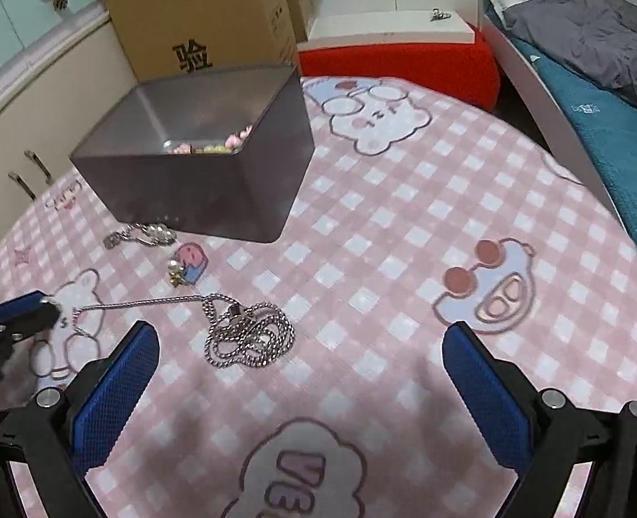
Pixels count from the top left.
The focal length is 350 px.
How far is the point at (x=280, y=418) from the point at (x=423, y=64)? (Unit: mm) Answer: 1295
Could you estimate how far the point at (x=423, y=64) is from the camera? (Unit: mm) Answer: 1106
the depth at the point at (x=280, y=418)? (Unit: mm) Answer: 149
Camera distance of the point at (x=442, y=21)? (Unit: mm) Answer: 1085
